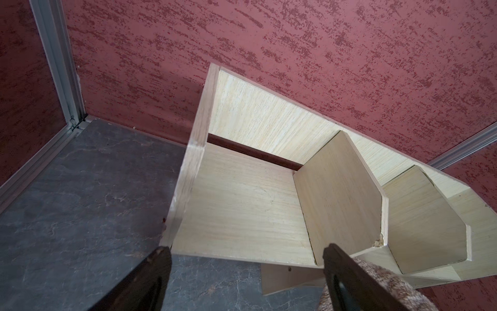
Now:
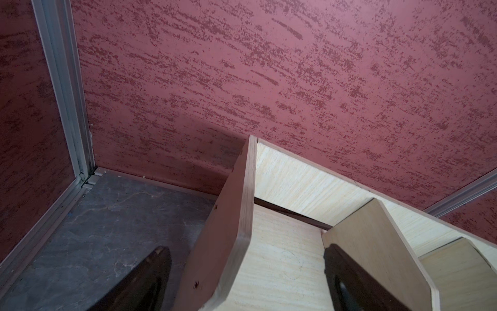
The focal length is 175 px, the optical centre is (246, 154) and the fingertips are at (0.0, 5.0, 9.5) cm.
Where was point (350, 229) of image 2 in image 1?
[318, 163]
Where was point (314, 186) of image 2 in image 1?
[283, 121]
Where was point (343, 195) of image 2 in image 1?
[312, 129]
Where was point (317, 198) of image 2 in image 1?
[287, 134]
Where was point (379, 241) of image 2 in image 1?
[342, 167]
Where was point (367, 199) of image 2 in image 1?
[334, 132]
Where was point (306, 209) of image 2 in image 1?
[276, 148]
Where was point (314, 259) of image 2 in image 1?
[285, 194]
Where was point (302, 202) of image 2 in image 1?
[273, 140]
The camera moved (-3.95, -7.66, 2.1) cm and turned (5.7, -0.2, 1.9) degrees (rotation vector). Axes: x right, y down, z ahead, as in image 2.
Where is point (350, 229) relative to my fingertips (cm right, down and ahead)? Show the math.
Match in image 1: (318, 163)
Lens distortion: small
With the camera's turn undone = (318, 163) rotated by (-5.7, 0.2, -1.9) degrees = (320, 178)
Shift in y = 178 - 229 = -51 px
Pixels from centre = 178 - 154 = 24 px
Depth = (focal length × move down - pixels from centre × move ahead) / shift = (175 × (-7.66) - 24 × 2.1) / (-51) = (-1340.5 - 50.4) / (-51) = -1390.9 / (-51) = 27.3 cm
Right of the camera ≈ 16.4 cm
Down from the camera ≈ 11.0 cm
Offset = (right, down, depth) - fingertips = (16.4, 11.0, 27.3) - (0.0, 5.0, 9.5) = (16.4, 6.0, 17.8) cm
Between the fingers? no
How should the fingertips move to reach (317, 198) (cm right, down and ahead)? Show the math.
Match in image 1: (287, 134)
Lens distortion: small, but non-square pixels can throw off triangulation
Depth by eye ≈ 25.7 cm
Right of the camera ≈ 10.5 cm
Down from the camera ≈ 6.0 cm
Offset = (right, down, depth) - fingertips = (10.5, 6.0, 25.7) - (0.0, 5.0, 9.5) = (10.5, 1.0, 16.2) cm
Between the fingers? no
